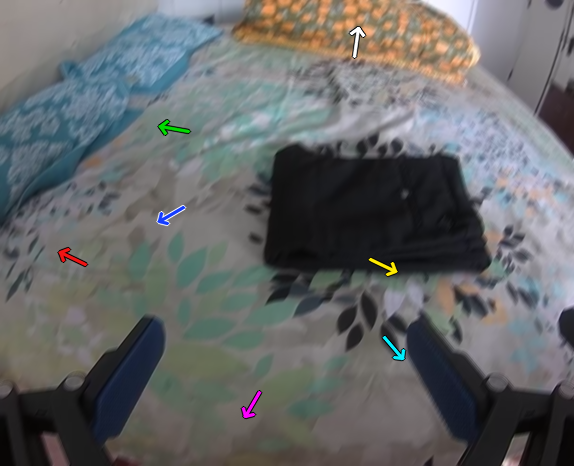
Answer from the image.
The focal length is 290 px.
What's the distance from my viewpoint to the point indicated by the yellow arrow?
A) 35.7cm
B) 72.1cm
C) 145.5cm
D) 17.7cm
A
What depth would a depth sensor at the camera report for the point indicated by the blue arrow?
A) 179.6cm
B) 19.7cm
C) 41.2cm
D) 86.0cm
C
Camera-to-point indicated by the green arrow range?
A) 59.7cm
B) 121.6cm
A
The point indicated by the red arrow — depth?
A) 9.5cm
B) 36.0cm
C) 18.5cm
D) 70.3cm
B
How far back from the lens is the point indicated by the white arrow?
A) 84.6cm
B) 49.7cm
A
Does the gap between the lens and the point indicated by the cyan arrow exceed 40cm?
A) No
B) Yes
A
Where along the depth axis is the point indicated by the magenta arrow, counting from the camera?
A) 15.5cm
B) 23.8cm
B
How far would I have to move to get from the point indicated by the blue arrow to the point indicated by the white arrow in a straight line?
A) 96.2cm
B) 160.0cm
A
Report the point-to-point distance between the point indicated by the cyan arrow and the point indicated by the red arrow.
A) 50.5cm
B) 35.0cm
A
